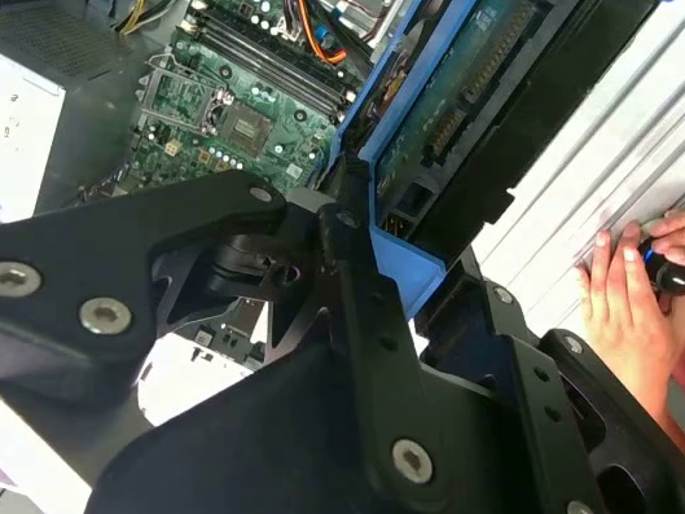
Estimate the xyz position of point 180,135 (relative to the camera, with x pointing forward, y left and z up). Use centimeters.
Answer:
(49.0, 15.4, 11.6)

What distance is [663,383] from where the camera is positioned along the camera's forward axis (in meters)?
0.529

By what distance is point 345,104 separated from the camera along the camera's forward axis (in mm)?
441

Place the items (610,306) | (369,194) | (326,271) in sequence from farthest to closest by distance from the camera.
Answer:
(610,306) → (369,194) → (326,271)

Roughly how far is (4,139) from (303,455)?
379mm

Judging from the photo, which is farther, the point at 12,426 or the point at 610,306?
the point at 610,306

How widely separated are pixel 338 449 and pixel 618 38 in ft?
0.304

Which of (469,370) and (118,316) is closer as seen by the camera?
(118,316)

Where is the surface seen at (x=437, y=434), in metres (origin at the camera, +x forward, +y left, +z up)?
(0.072, -0.013, -0.025)

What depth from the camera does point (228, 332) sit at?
17.74 inches

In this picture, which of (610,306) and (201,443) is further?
(610,306)

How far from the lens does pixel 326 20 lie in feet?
1.204

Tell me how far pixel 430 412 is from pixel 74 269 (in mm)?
55

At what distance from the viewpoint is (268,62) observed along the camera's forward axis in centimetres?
43.5

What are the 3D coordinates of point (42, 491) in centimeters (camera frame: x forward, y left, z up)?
(6.9, 3.9, -3.0)

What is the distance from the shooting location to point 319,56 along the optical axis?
16.37 inches

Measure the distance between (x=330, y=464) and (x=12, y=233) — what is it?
0.056 metres

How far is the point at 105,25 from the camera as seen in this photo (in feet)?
1.415

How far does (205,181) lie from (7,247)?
41 mm

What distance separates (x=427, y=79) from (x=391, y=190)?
0.113 ft

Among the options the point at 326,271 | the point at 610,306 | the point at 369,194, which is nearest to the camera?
the point at 326,271

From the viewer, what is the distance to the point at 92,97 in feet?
1.228

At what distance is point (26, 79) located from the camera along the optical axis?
33.0 cm
